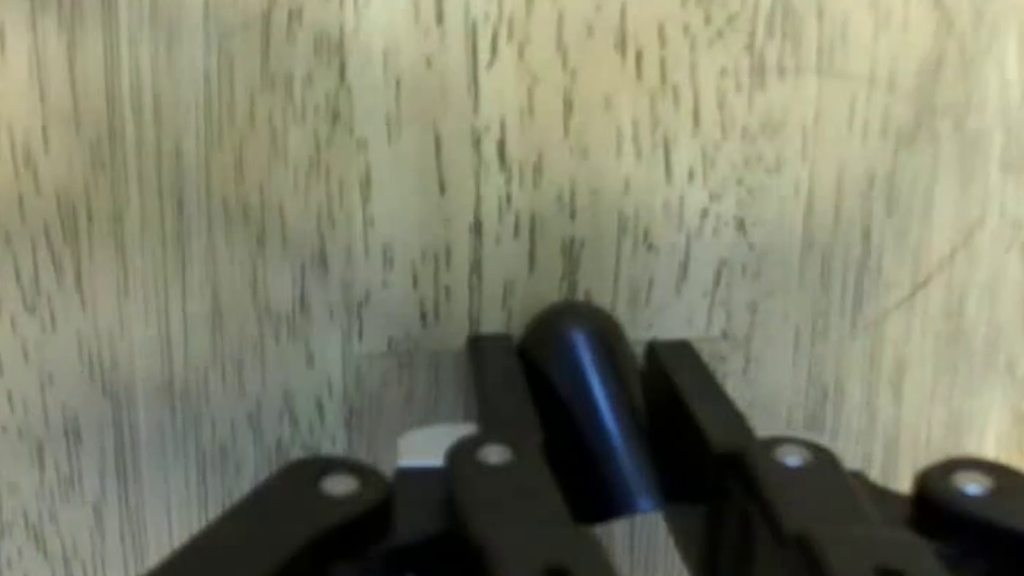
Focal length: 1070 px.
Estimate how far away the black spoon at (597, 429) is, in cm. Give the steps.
Real span: about 3.3 cm
Opposite edges: (562, 304), (623, 517)
Span in pixels = sqrt((623 - 562)^2 + (517 - 304)^2) = 222 px
Distance = focal length * real span / span in pixels = 1070 * 3.3 / 222 = 15.9 cm
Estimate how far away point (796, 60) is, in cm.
16.8
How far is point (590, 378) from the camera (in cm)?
15.4
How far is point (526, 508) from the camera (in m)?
0.115
